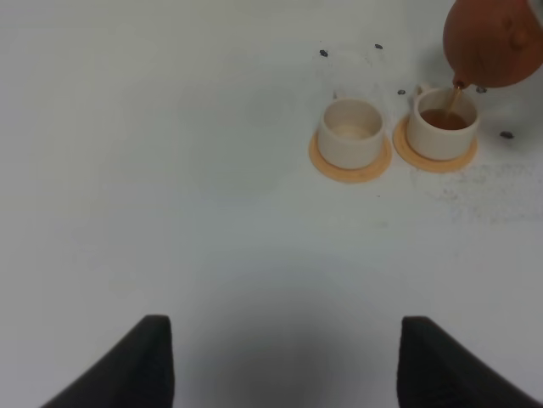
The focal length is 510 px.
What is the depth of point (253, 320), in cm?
36.4
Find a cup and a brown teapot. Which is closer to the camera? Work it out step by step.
Cup: pixel (351, 127), depth ≈ 46.1 cm
Brown teapot: pixel (493, 37), depth ≈ 35.7 cm
Compare the depths: 35.7 < 46.1
Answer: brown teapot
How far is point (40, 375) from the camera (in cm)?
34.1
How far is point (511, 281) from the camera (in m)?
0.382
